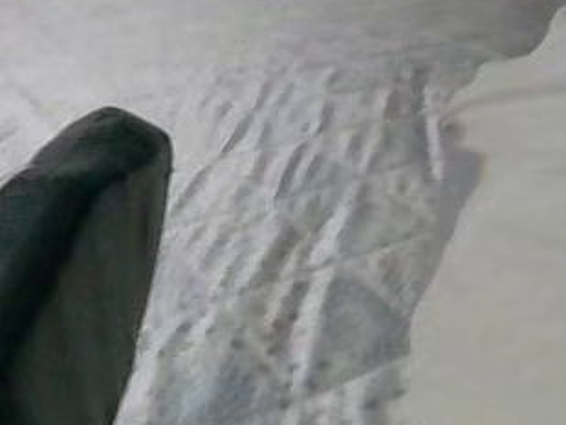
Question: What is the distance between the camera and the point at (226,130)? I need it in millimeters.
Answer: Roughly 742 millimeters.

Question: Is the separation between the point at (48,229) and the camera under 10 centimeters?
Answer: Yep

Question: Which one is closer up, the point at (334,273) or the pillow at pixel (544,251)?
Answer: The pillow at pixel (544,251) is the nearer one.

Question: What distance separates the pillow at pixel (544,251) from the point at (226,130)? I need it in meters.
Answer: About 0.480 meters.

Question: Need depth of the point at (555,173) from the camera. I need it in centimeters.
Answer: 34.4 centimeters or so.

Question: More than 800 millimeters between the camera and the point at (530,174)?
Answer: Nope

